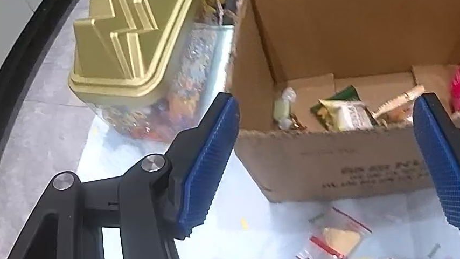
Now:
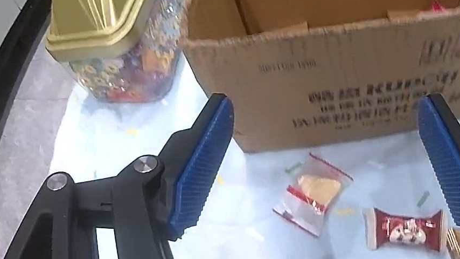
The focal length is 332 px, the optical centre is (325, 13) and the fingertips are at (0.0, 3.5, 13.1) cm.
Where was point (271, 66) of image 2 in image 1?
[302, 134]
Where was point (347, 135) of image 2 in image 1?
[369, 192]
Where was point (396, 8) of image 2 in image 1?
[421, 63]
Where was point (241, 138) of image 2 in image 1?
[269, 193]
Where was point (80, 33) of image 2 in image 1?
[107, 79]
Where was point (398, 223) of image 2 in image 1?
out of view
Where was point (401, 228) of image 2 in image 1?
out of view
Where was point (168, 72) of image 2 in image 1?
[194, 115]
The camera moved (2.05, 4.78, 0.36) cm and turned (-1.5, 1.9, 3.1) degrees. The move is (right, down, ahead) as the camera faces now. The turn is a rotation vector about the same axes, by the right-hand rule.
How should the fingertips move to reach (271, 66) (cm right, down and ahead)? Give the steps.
Match in image 1: (302, 134)
Lens distortion: too large to triangulate
Depth by eye ≈ 18.3 cm
Right of the camera = (x − centre x) × depth / focal length = (271 − 325) × 18.3 / 332 = -3.0 cm
Down from the camera = (y − centre y) × depth / focal length = (66 − 13) × 18.3 / 332 = 2.9 cm
From the fingertips = (right, down, depth) − fingertips = (-3.0, 2.9, 18.3) − (0.0, 3.5, 13.1) = (-3.0, -0.6, 5.2) cm
Between the fingers? no
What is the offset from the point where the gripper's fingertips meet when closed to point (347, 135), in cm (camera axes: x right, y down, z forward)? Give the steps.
Match in image 1: (369, 192)
Lens distortion: too large to triangulate
Depth by eye ≈ 26.2 cm
Right of the camera ≈ 1.8 cm
Down from the camera ≈ 10.2 cm
From the fingertips = (right, down, depth) − fingertips = (1.8, 10.2, 26.2) − (0.0, 3.5, 13.1) = (1.8, 6.7, 13.1) cm
Between the fingers? no
